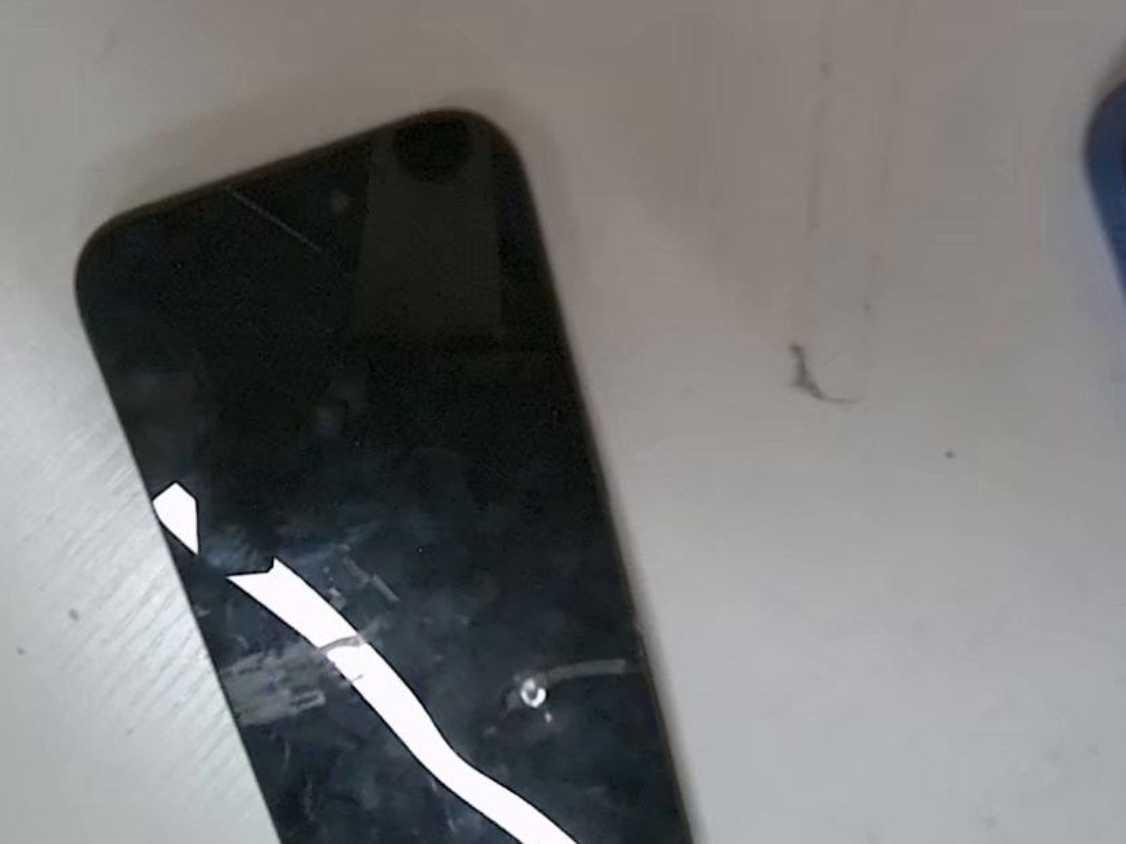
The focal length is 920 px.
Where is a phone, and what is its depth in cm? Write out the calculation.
Location: (321, 314)
Edge pixels: (201, 632), (607, 511)
Apparent size = √((607 − 201)² + (632 − 511)²) = 424 px
True size ≈ 7.0 cm
Depth = focal length × true size ÷ apparent size = 920 × 7.0 ÷ 424 = 15.2 cm
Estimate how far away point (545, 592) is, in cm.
15.4
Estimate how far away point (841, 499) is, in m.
0.160
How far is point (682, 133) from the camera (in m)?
0.145
